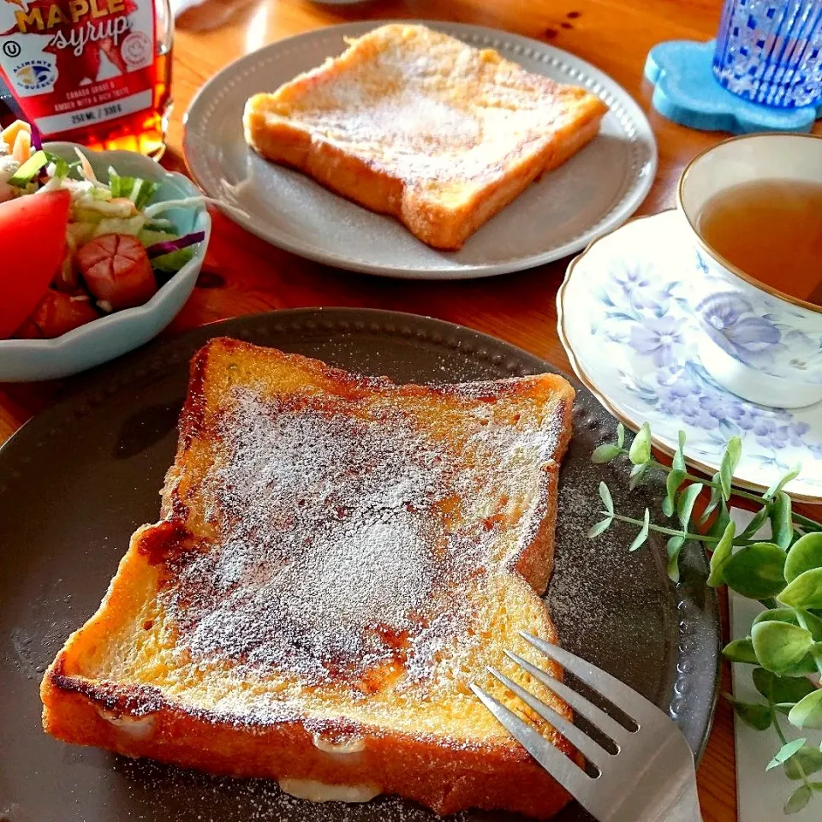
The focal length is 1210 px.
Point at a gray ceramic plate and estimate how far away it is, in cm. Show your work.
Pixel: (380, 236)
Edge pixels: (188, 157), (651, 181)
Apparent size = √((651 − 188)² + (181 − 157)²) = 464 px
Physical size ≈ 18.8 cm
Distance = focal length × physical size / apparent size = 1210 × 18.8 / 464 = 49.0 cm
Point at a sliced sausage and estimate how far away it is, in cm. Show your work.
Pixel: (117, 271)
Edge pixels: (87, 242), (149, 299)
Apparent size = √((149 − 87)² + (299 − 242)²) = 84 px
Physical size ≈ 2.8 cm
Distance = focal length × physical size / apparent size = 1210 × 2.8 / 84 = 40.3 cm
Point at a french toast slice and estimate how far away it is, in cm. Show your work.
Pixel: (423, 128)
Edge pixels: (243, 121), (592, 136)
Apparent size = √((592 − 243)² + (136 − 121)²) = 349 px
Physical size ≈ 14.7 cm
Distance = focal length × physical size / apparent size = 1210 × 14.7 / 349 = 51.0 cm
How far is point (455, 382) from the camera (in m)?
0.409
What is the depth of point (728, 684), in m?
0.344
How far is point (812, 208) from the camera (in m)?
0.415
